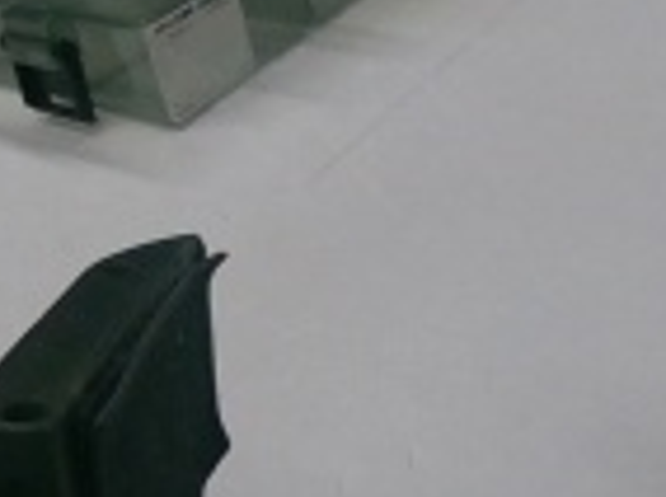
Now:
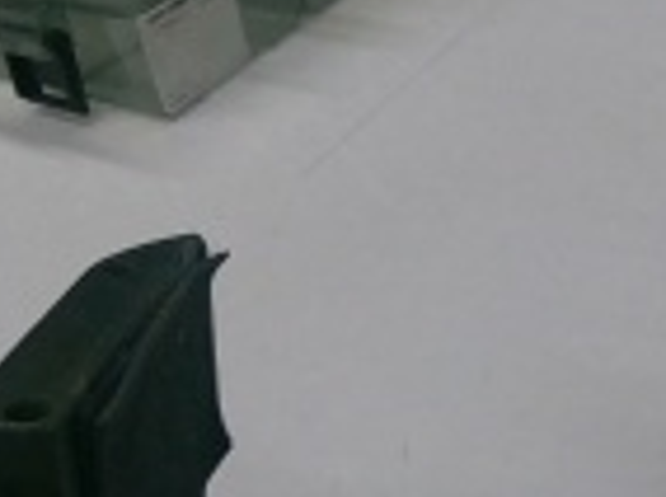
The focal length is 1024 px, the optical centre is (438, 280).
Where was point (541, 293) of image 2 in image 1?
[544, 299]
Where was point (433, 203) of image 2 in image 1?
[437, 211]
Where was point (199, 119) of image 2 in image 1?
[205, 128]
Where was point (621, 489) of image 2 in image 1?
[622, 495]
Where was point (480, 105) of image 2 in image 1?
[484, 114]
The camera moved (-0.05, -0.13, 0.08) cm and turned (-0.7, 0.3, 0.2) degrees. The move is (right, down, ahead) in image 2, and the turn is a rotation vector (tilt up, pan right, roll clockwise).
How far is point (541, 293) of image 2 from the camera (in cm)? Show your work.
In image 1: (544, 299)
Lens distortion: small
With the camera's turn undone = (544, 299) rotated by (0.7, -0.3, -0.2) degrees = (539, 286)
Parallax in y = 286 − 293 = -7 px, too small to triangulate
Depth ≈ 20.5 cm
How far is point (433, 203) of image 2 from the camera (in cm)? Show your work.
In image 1: (437, 211)
Lens distortion: small
With the camera's turn undone = (437, 211) rotated by (0.7, -0.3, -0.2) degrees = (431, 198)
Parallax in y = 198 − 203 = -5 px, too small to triangulate
Depth ≈ 23.4 cm
